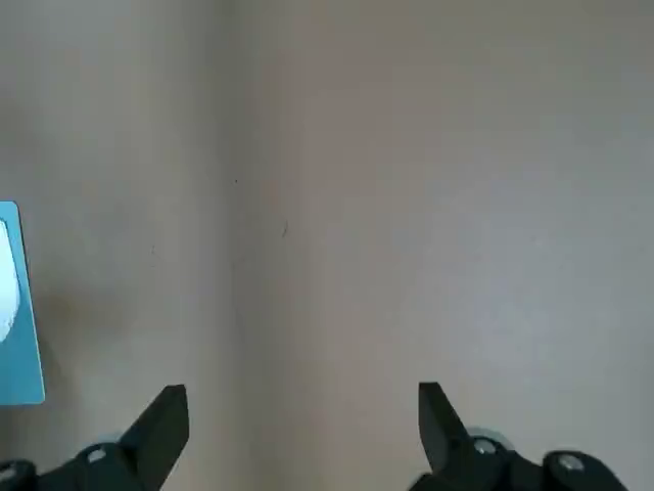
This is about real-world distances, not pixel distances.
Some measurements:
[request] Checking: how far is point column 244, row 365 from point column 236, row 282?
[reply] 127 millimetres
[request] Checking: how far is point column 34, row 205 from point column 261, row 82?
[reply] 373 millimetres
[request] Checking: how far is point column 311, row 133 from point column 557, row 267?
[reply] 405 millimetres
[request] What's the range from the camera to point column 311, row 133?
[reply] 558 millimetres
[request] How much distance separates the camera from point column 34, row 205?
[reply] 567 millimetres
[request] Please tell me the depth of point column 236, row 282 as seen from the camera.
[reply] 582 millimetres
